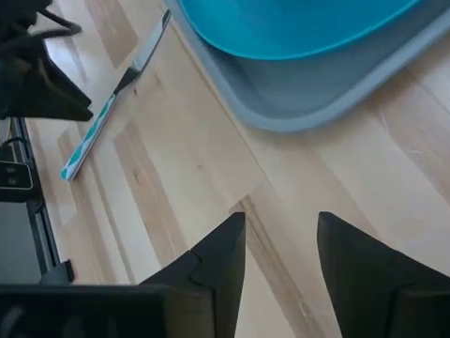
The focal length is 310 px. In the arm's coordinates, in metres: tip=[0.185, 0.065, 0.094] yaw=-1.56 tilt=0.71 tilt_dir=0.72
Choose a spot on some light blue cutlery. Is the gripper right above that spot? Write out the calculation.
Light blue cutlery: pixel (131, 75)
Where the gripper would land: (348, 220)
Gap right in the image ≈ -0.231 m
Gap up in the image ≈ 0.161 m
Image right, in the arm's axes = (cos(yaw), sin(yaw)) = (cos(-1.56), sin(-1.56)) = (0.011, -1.000)
Image up, in the arm's axes = (-sin(yaw), cos(yaw)) = (1.000, 0.011)
Move = gap right * image right + gap up * image up = -0.231 * (0.011, -1.000) + 0.161 * (1.000, 0.011) = (0.158, 0.233) m
Target = tip + move = (0.185, 0.065) + (0.158, 0.233) = (0.343, 0.298) m
Distance to move = sqrt(0.158^2 + 0.233^2) = 0.282 m
Lined up (within 0.02 m)? 0.282 >= 0.02, so no
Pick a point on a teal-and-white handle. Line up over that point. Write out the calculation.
Teal-and-white handle: pixel (77, 159)
Where the gripper would land: (348, 220)
Gap right in the image ≈ -0.308 m
Gap up in the image ≈ 0.070 m
Image right, in the arm's axes = (cos(yaw), sin(yaw)) = (cos(-1.56), sin(-1.56)) = (0.011, -1.000)
Image up, in the arm's axes = (-sin(yaw), cos(yaw)) = (1.000, 0.011)
Move = gap right * image right + gap up * image up = -0.308 * (0.011, -1.000) + 0.070 * (1.000, 0.011) = (0.067, 0.309) m
Target = tip + move = (0.185, 0.065) + (0.067, 0.309) = (0.252, 0.374) m
Distance to move = sqrt(0.067^2 + 0.309^2) = 0.316 m
Lined up before moving (within 0.02 m)? 0.316 >= 0.02, so no
